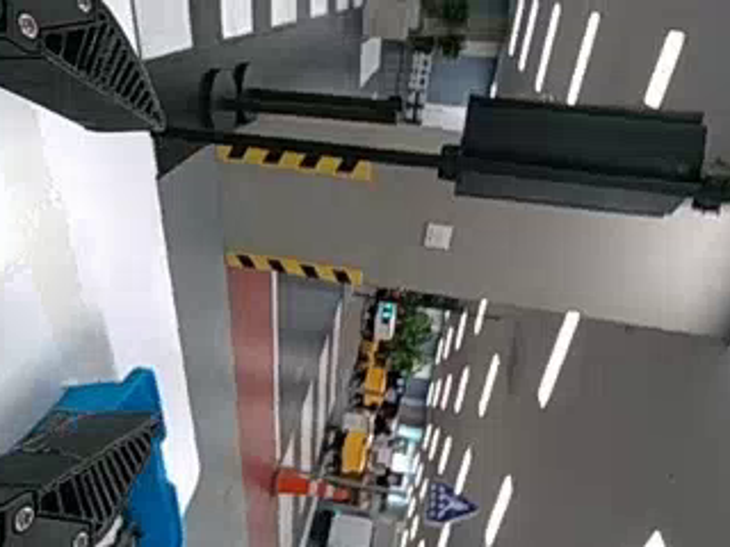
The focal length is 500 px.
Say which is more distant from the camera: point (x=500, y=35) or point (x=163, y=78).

Point (x=500, y=35).

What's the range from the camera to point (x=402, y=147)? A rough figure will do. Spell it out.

Two hundred fifty-eight centimetres.

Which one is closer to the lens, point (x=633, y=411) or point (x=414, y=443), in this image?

Point (x=633, y=411).

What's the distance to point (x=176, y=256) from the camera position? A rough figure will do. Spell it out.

Two hundred twenty-five centimetres.

